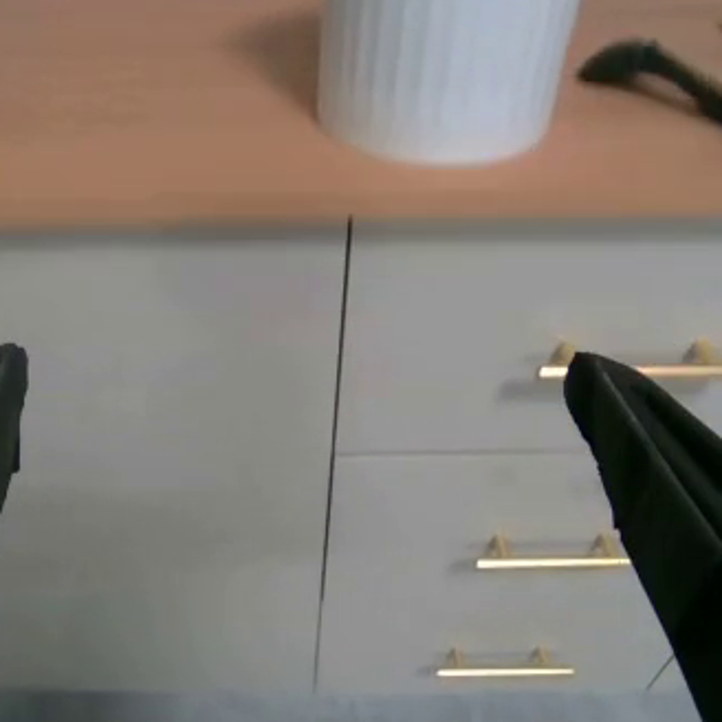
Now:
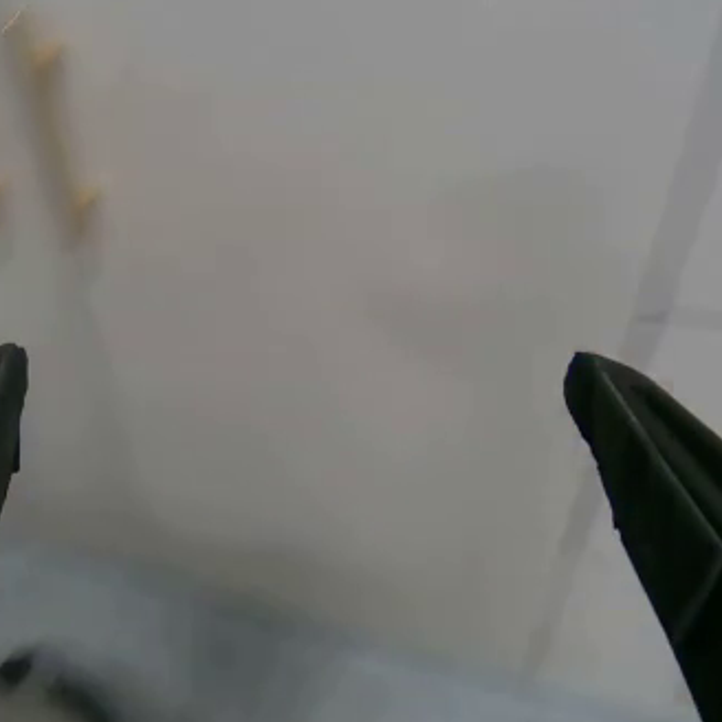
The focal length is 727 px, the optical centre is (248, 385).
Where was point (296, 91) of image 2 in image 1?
[43, 351]
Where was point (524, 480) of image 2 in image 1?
[271, 565]
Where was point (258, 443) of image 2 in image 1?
[56, 574]
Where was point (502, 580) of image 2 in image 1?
[272, 628]
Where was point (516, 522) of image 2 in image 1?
[272, 591]
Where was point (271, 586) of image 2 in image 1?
[88, 669]
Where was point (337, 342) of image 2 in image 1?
[109, 499]
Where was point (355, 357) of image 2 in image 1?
[126, 507]
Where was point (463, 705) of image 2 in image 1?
[264, 718]
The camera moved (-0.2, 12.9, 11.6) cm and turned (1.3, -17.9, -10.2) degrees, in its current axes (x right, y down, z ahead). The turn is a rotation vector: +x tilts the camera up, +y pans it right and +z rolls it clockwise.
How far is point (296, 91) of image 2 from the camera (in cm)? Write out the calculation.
Same point in image 1: (43, 351)
Lens distortion: small
Corrected for the turn = (43, 351) rotated by (-1.3, 17.9, 10.2) degrees = (282, 354)
Disparity in y = 354 - 91 = 263 px
Pixels from centre = 354 - 385 = -31 px
Depth = (focal length · move down - pixels from centre · move ahead) / disparity = (727 · 12.9 - (-31) · 11.6) / 263 = (9378.3 - (-359.6)) / 263 = 9737.9 / 263 = 37.0 cm
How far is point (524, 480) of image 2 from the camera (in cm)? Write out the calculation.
Same point in image 1: (271, 565)
Lens distortion: small
Corrected for the turn = (271, 565) rotated by (-1.3, 17.9, 10.2) degrees = (471, 615)
Disparity in y = 615 - 480 = 135 px
Pixels from centre = 615 - 385 = 230 px
Depth = (focal length · move down - pixels from centre · move ahead) / disparity = (727 · 12.9 - 230 · 11.6) / 135 = (9378.3 - 2668) / 135 = 6710.3 / 135 = 49.7 cm
